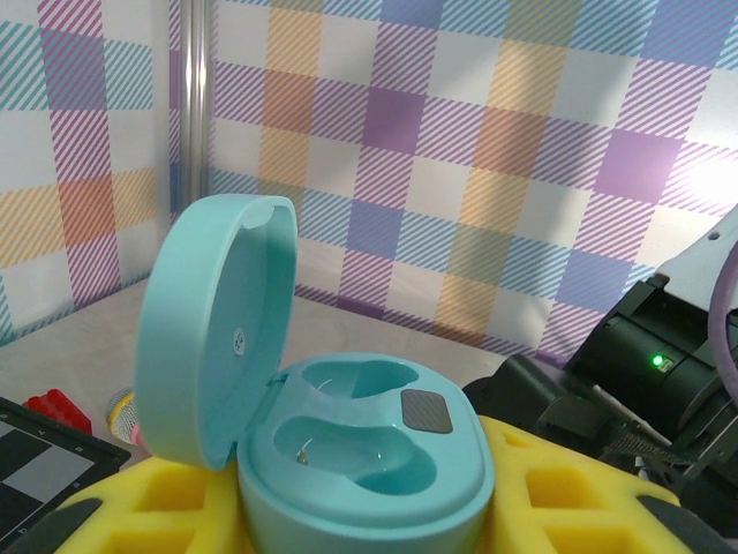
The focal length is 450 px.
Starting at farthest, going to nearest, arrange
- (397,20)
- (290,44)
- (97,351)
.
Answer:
1. (290,44)
2. (397,20)
3. (97,351)

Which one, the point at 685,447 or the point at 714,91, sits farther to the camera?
the point at 714,91

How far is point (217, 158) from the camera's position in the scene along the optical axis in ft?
2.628

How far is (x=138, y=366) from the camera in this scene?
62 millimetres

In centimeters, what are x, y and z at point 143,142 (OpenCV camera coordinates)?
(-33.9, -21.1, 69.7)

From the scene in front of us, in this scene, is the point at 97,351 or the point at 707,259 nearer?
the point at 707,259

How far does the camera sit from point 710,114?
0.579 m

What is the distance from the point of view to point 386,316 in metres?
0.809

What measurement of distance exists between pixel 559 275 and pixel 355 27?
1.589 feet

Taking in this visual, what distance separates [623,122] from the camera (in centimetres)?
60.9

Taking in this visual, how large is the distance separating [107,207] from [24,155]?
144 mm

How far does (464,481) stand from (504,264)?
0.683 m

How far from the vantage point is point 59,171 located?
22.34 inches

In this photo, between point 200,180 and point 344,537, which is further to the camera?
point 200,180

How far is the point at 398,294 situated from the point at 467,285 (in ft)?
0.392

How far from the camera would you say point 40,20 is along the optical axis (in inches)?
19.79

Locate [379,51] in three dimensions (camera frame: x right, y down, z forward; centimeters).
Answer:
(2.6, -33.6, 66.7)

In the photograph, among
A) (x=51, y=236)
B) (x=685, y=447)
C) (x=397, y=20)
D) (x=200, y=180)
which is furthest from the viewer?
(x=200, y=180)

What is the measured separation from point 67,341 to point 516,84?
0.677 metres

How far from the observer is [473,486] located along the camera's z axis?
6.9 centimetres

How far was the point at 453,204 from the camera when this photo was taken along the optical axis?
0.710m

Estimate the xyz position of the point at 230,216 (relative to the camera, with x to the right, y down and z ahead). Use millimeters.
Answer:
(-21, -10, 70)

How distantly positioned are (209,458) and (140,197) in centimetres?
74.3
